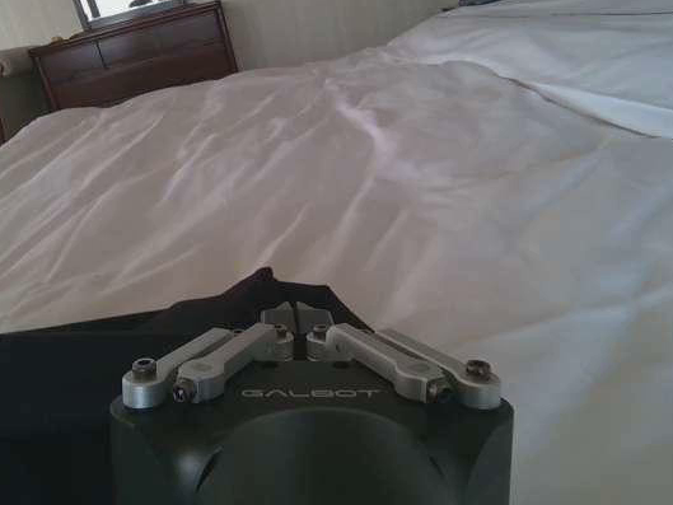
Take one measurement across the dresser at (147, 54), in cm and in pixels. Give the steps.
Real span ≈ 114.5 cm
Opposite edges: (42, 82), (228, 34)
Span in pixels = √((228 - 42)² + (82 - 34)²) = 192 px
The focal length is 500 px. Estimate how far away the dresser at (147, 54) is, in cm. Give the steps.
Distance from the camera = focal length × real span / span in pixels = 500 × 114.5 / 192 = 298.2 cm
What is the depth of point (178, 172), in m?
0.69
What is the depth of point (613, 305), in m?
0.28
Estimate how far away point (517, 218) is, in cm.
38.1
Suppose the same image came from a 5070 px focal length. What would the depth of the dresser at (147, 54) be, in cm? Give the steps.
Distance from the camera = focal length × real span / span in pixels = 5070 × 114.5 / 192 = 3023.5 cm
